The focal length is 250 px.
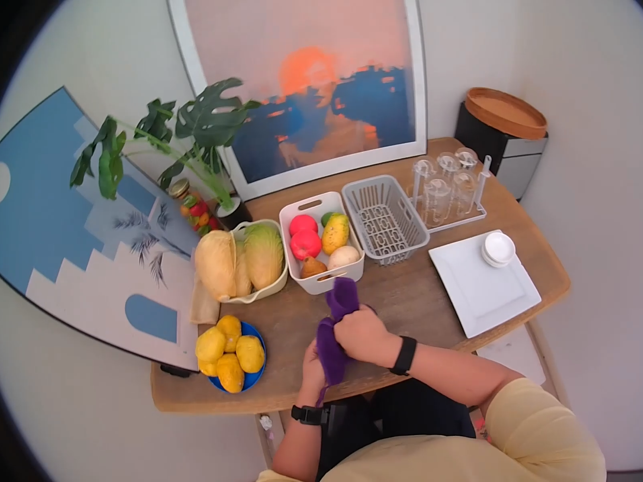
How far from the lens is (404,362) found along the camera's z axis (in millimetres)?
307

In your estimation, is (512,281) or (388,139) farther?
(388,139)

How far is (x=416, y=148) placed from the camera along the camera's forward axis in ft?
2.705

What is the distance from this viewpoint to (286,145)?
2.517ft

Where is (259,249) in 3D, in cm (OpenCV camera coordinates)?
(-15.1, 2.1, 58.0)

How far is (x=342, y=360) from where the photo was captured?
1.306 ft

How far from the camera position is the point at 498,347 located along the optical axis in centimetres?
103.7

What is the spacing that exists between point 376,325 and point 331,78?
0.677 meters

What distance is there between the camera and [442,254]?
555 millimetres

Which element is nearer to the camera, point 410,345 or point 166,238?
point 410,345

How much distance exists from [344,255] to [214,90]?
0.463 metres

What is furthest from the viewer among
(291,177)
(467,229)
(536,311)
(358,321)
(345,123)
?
(291,177)

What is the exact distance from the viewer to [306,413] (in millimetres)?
356

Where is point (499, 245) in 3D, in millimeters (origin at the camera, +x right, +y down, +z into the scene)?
(443, 9, 501)

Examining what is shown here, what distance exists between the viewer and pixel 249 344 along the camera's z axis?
0.503 metres

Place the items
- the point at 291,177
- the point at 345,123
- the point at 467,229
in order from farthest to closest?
1. the point at 291,177
2. the point at 345,123
3. the point at 467,229

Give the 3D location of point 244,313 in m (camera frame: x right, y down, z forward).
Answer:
(-0.211, 0.193, 0.625)

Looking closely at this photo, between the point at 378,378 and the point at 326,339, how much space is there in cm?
17.3

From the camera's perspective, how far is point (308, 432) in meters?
0.347

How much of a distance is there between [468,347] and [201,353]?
1.942 feet

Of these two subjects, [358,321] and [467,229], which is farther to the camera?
[467,229]

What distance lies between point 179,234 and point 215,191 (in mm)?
185

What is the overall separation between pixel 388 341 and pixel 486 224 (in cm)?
51.6
